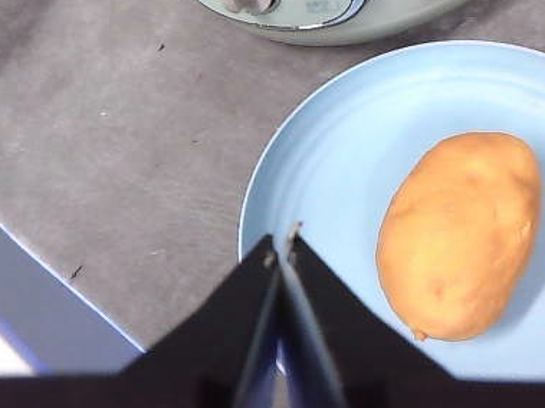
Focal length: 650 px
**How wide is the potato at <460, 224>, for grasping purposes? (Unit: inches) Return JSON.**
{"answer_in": 2}

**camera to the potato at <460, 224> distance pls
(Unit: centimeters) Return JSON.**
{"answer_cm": 26}

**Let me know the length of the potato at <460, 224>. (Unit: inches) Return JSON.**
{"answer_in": 3}

